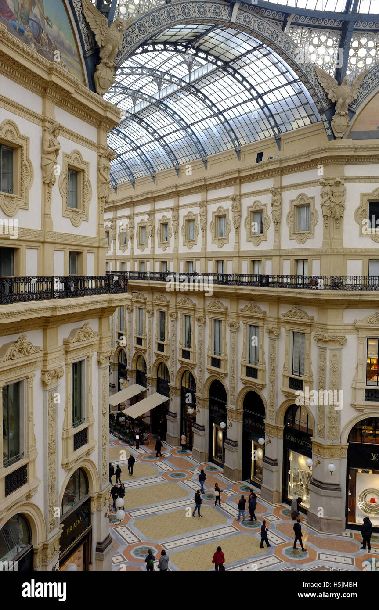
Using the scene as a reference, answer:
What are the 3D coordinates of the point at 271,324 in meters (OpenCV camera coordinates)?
(4.52, 1.05, 26.06)

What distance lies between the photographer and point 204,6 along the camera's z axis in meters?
21.8

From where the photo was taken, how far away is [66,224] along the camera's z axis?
15.3m

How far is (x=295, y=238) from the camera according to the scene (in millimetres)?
25359

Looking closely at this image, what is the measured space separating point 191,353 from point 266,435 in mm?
8442

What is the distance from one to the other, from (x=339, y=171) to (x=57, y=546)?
19770mm

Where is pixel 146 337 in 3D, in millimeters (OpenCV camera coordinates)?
(-3507, 2603, 38219)

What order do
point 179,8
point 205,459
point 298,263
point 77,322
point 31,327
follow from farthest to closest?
point 205,459
point 298,263
point 179,8
point 77,322
point 31,327

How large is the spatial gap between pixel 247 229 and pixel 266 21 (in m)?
10.8

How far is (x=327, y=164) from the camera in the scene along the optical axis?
23.3m

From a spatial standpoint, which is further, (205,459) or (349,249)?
(205,459)

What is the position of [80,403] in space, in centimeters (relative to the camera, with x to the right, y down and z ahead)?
(-374, 338, 1619)

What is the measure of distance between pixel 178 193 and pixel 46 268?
2248 cm

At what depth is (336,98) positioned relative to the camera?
918 inches

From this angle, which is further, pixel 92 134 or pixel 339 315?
pixel 339 315

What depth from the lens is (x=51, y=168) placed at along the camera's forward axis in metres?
13.9

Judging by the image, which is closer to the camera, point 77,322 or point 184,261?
point 77,322

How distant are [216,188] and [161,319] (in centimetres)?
1088

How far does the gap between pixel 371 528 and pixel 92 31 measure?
23068mm

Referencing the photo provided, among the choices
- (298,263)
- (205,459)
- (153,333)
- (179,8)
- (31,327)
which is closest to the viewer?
(31,327)

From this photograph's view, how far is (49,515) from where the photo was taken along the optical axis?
45.3 feet

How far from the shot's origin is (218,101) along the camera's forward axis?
30.7 meters

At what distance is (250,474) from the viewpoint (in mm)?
28484
